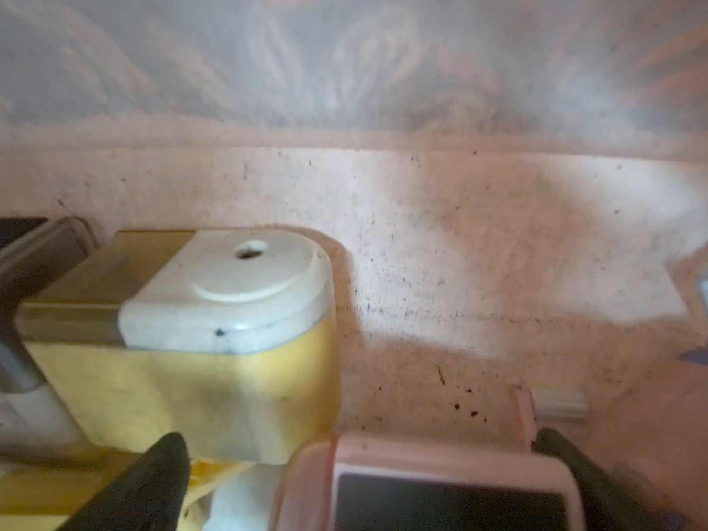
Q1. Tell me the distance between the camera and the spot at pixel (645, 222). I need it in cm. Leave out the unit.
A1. 12.6

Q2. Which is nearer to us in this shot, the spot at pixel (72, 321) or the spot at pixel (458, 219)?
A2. spot at pixel (72, 321)

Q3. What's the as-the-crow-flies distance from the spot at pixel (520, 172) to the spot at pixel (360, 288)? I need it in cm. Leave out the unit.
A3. 7.2

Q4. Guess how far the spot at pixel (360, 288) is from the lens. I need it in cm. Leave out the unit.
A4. 14.2

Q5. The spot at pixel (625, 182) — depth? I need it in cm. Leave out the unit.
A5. 12.3

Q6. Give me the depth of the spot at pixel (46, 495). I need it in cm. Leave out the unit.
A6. 11.4

